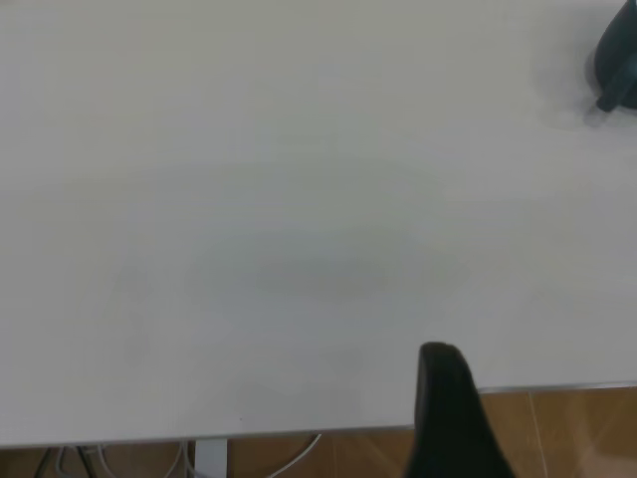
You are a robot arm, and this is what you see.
Pick the farther one: the point at column 300, row 426 or the point at column 437, row 411. Answer: the point at column 300, row 426
Please tell me the depth of the point at column 544, row 442 as seen from the camera. (Unit: inches) Answer: 48.0 inches
Say the depth of the point at column 55, row 206. (Unit: inches) Answer: 20.4 inches
How far does the point at column 429, row 453 lie from the point of view of this shot? (Unit: inches) Answer: 3.4 inches
From the camera, how far is the point at column 259, row 145? (Unit: inches) Answer: 21.5 inches
